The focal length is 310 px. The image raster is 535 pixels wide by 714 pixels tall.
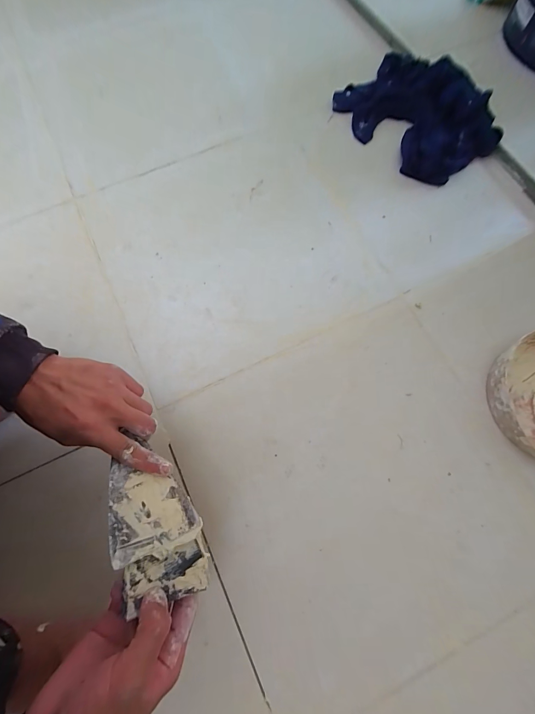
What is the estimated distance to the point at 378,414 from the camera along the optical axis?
0.425 metres

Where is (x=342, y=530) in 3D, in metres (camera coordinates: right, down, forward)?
(0.094, 0.216, 0.381)

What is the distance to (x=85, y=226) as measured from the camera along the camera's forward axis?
517 mm

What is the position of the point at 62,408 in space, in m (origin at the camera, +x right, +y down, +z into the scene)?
(-0.185, 0.047, 0.275)

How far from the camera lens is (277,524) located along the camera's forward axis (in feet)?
1.254

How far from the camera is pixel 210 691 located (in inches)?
13.31

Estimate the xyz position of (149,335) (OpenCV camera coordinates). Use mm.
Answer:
(-175, -32, 454)

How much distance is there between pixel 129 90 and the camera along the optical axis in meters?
0.776

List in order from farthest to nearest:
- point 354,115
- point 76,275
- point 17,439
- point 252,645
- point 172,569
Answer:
1. point 354,115
2. point 76,275
3. point 17,439
4. point 252,645
5. point 172,569

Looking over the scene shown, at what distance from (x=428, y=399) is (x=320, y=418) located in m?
0.152

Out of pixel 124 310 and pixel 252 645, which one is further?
pixel 124 310

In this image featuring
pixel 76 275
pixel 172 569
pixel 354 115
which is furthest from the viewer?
pixel 354 115

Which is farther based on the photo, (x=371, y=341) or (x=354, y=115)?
(x=354, y=115)

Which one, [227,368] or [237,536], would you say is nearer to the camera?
[237,536]

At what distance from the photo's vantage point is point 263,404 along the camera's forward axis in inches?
16.83

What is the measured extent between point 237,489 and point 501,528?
334 millimetres

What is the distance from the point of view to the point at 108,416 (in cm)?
28.5

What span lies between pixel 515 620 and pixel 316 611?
22.8cm

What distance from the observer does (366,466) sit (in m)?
0.405

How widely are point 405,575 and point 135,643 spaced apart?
0.304 metres

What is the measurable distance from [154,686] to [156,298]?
427 mm

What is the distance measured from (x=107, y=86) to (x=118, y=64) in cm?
6.1

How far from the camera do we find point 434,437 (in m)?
0.412
